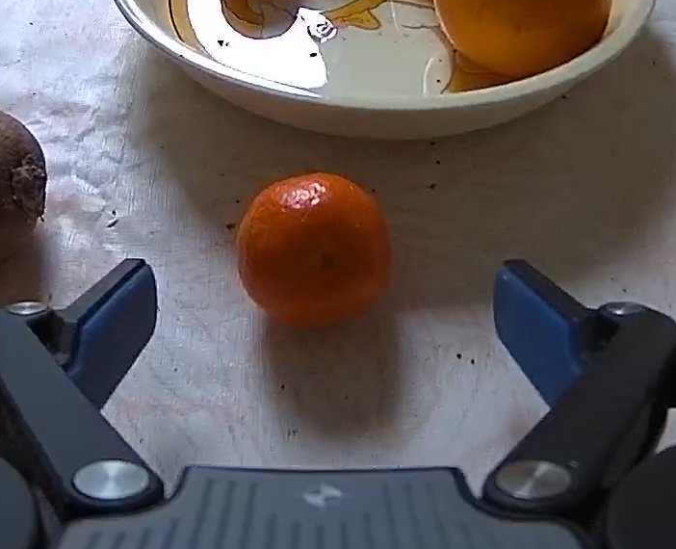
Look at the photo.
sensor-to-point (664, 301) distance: 19 centimetres
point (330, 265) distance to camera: 17 centimetres
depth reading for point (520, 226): 20 centimetres
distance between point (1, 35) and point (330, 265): 18 centimetres
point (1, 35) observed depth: 25 centimetres
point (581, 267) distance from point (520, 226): 2 centimetres
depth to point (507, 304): 13 centimetres
